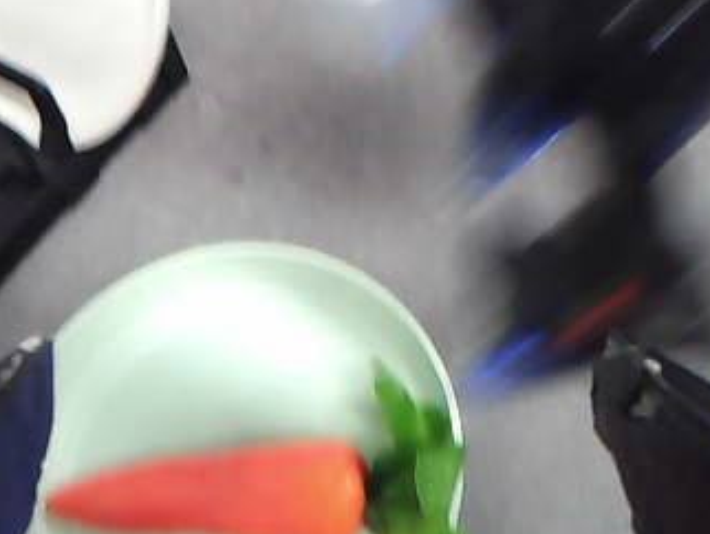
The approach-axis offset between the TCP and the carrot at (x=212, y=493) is twenty-three centimetres.
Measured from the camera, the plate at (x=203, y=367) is forty-seven centimetres away.
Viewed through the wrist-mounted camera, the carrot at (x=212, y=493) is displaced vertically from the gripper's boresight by twenty centimetres down.
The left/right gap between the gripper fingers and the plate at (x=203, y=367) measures six centimetres left.
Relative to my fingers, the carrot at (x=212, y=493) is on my left.
